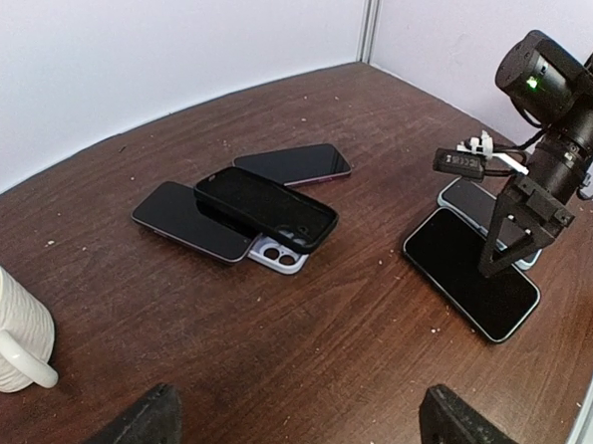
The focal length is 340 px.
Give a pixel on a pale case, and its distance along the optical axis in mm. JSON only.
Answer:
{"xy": [473, 197], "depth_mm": 402}

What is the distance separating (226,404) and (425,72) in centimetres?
77.7

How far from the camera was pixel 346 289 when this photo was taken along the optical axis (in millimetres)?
315

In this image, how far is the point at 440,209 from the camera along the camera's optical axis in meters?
0.369

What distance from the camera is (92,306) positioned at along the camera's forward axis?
0.280 meters

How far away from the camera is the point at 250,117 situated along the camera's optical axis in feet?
1.726

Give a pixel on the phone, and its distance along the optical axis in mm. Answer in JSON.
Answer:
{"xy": [462, 270], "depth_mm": 318}

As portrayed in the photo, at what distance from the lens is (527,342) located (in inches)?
10.72

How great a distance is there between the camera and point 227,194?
36.0 centimetres

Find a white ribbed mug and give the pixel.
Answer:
(5, 322)

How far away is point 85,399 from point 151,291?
123 mm

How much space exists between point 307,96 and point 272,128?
140mm

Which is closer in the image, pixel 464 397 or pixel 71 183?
pixel 464 397

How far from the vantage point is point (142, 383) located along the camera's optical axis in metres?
0.235

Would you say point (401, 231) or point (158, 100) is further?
point (158, 100)

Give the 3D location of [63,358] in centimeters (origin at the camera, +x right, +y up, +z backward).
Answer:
(-21.4, -12.4, -23.8)

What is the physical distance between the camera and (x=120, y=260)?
0.319 m

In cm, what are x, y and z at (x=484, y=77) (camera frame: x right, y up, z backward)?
(39.9, 31.2, -59.2)

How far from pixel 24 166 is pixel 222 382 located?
0.473m

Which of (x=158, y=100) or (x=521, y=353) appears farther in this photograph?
(x=158, y=100)
